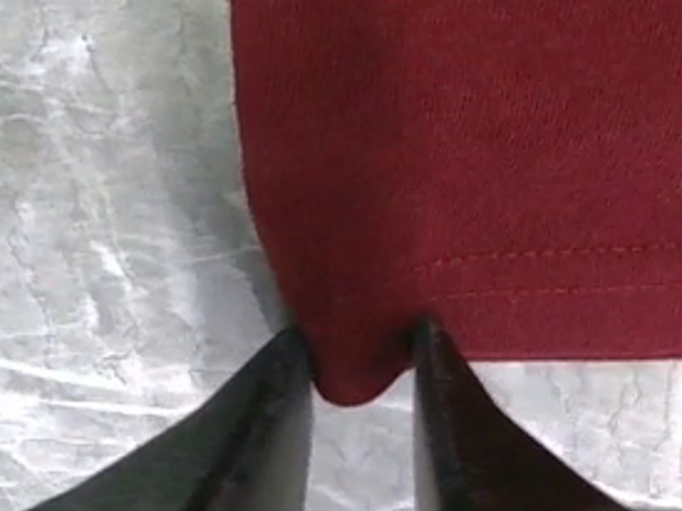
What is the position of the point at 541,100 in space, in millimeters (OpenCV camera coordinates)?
(26, -20, 123)

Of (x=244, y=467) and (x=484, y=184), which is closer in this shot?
(x=244, y=467)

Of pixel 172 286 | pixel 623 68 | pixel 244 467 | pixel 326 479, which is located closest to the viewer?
pixel 244 467

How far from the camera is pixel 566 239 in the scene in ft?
0.451

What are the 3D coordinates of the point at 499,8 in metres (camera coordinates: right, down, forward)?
(0.019, -0.029, 0.115)

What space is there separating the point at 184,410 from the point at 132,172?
4.8 cm

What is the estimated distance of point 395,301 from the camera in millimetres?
144

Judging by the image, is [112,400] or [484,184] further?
[112,400]

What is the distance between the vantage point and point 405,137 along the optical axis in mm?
126

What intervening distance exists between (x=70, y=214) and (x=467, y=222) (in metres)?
0.054

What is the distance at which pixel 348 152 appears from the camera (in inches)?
5.00

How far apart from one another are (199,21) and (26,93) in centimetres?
2.4

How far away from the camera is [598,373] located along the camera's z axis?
160 millimetres

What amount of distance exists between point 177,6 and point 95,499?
58 millimetres

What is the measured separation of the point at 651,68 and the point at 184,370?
0.273 feet

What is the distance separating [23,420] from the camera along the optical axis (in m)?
0.161

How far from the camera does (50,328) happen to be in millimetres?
147

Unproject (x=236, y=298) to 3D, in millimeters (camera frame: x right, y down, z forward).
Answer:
(-15, 6, 145)

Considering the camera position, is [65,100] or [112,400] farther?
[112,400]

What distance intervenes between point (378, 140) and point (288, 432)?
0.133 ft

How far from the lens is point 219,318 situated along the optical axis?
5.80 inches

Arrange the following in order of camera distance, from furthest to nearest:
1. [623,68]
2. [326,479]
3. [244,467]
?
[326,479], [623,68], [244,467]

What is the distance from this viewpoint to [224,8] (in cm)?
11.4
